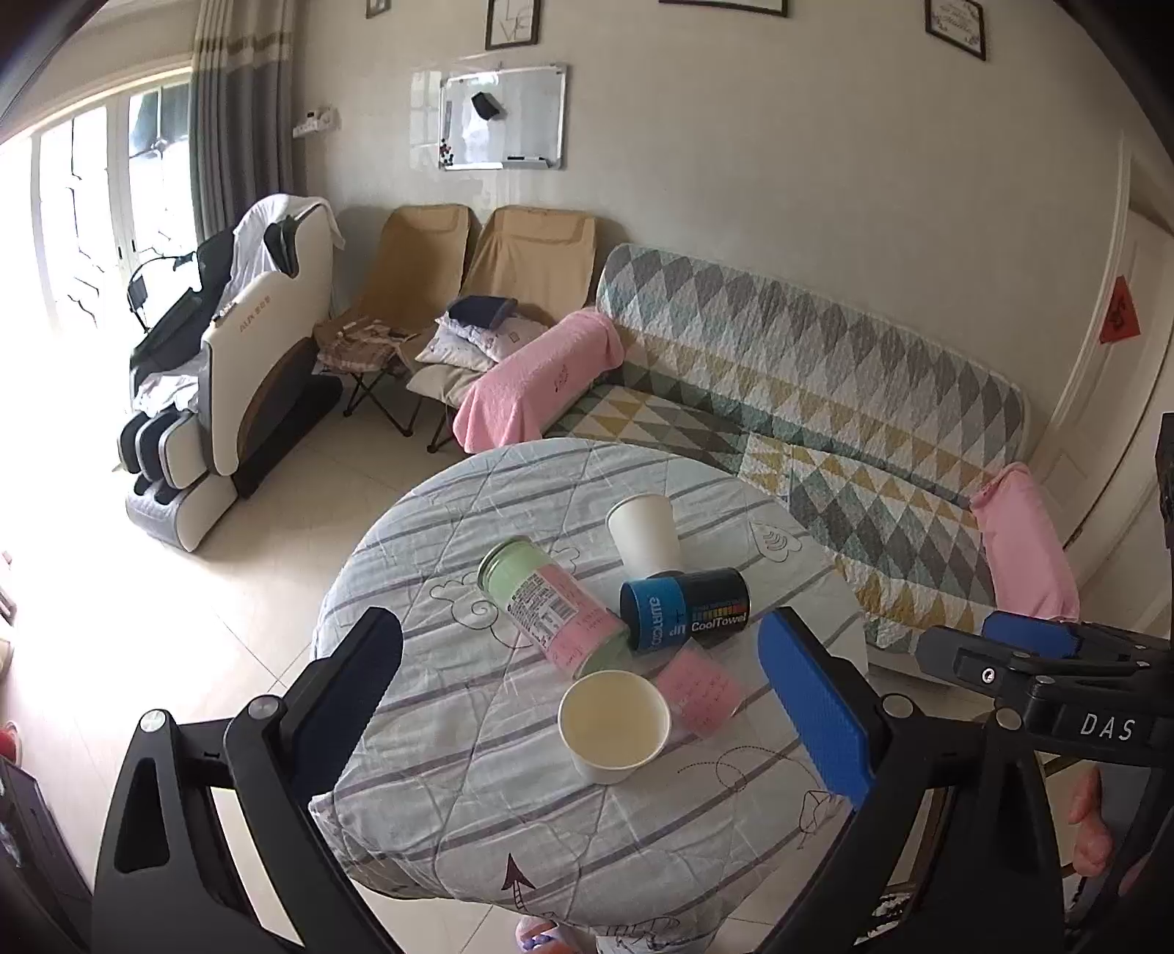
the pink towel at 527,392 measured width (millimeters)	205
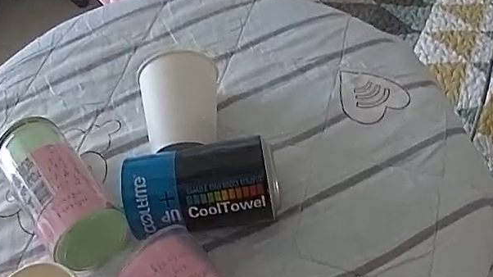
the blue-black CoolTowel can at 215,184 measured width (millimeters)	61
